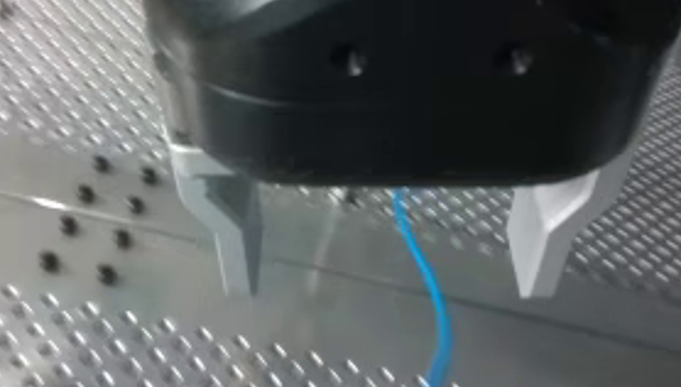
Along the viewing direction, how far away is the point at column 503, row 358? Round it.
The camera is 43cm from the point at column 503, row 358.

depth check: the point at column 579, row 314 vs the point at column 45, row 317, which is farther
That's the point at column 579, row 314.

I'd like to know the distance between the point at column 503, row 358 and the point at column 47, row 148. Round it.
approx 31cm

How far does the camera sit from the point at column 135, row 33? Round it.
The point at column 135, row 33 sits about 61cm away.

Depth check: which is nearer the camera, the point at column 295, row 329 or the point at column 47, row 148?
The point at column 295, row 329, I think.

